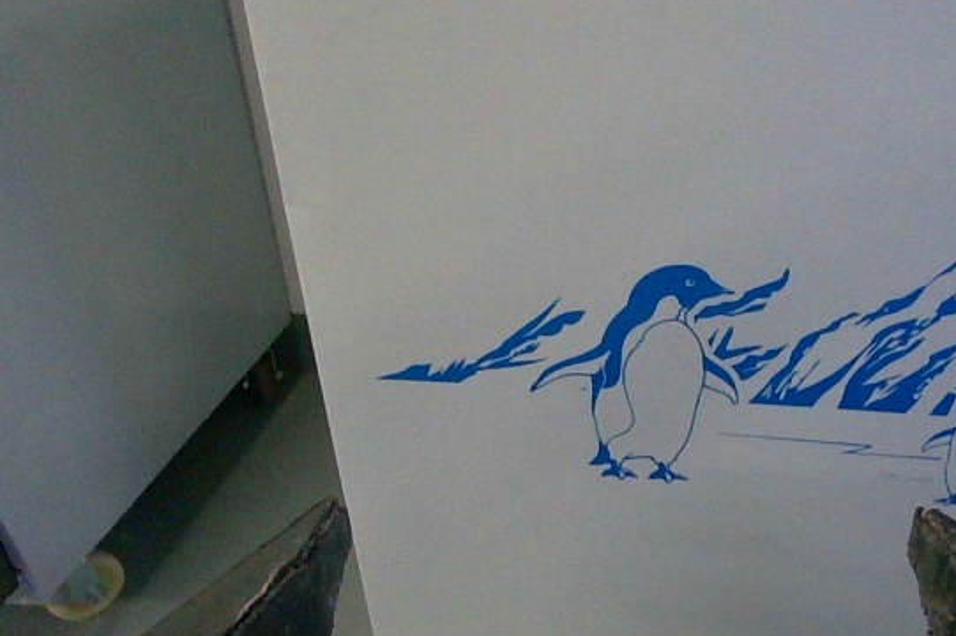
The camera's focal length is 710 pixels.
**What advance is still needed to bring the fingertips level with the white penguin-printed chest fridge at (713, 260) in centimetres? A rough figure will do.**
23

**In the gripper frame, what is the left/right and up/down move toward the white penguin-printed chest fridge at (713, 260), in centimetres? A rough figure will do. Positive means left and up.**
-6, -4

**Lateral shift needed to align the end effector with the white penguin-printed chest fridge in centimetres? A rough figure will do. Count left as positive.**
-6

